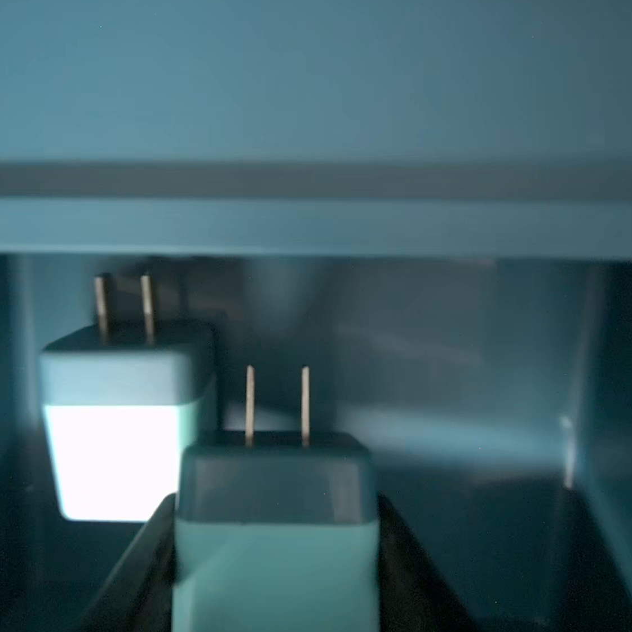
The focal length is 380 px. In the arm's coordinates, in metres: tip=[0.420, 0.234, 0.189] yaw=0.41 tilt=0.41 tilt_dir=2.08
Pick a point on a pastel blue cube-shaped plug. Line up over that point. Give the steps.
Pastel blue cube-shaped plug: at (129, 400)
Spot straight below the gripper: (285, 516)
Error right in the image ≈ -0.038 m
Error up in the image ≈ 0.028 m
Image right, in the arm's axes = (cos(yaw), sin(yaw)) = (cos(0.41), sin(0.41)) = (0.917, 0.399)
Image up, in the arm's axes = (-sin(yaw), cos(yaw)) = (-0.399, 0.917)
Move = error right × image right + error up × image up = -0.038 × (0.917, 0.399) + 0.028 × (-0.399, 0.917) = (-0.046, 0.011) m
Goal = tip + move = (0.420, 0.234) + (-0.046, 0.011) = (0.374, 0.245) m
Distance to move = √((-0.046)² + 0.011²) = 0.047 m
Lined up to begin with (within 0.02 m)? 0.047 ≥ 0.02, so no
